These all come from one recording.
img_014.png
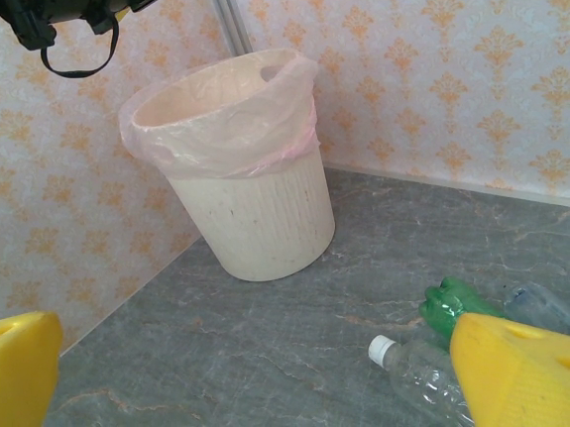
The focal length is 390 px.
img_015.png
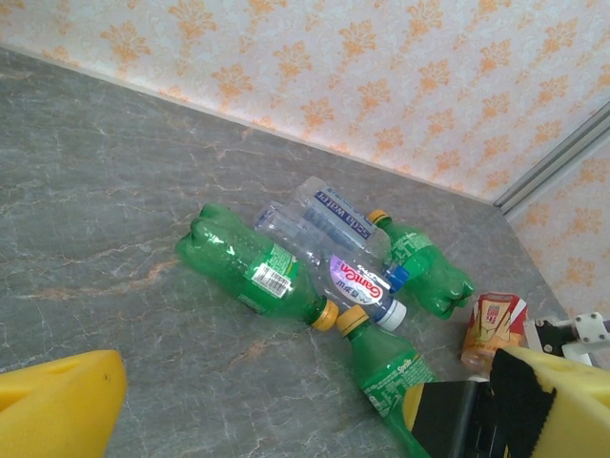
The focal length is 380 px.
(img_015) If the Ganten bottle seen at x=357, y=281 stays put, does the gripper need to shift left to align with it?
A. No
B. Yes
A
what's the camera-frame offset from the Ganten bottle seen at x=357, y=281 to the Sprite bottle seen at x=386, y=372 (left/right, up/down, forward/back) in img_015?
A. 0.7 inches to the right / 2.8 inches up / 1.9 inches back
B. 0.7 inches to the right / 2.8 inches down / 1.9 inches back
B
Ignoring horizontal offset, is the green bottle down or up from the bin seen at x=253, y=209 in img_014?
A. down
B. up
A
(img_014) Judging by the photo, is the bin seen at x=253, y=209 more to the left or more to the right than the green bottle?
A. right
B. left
B
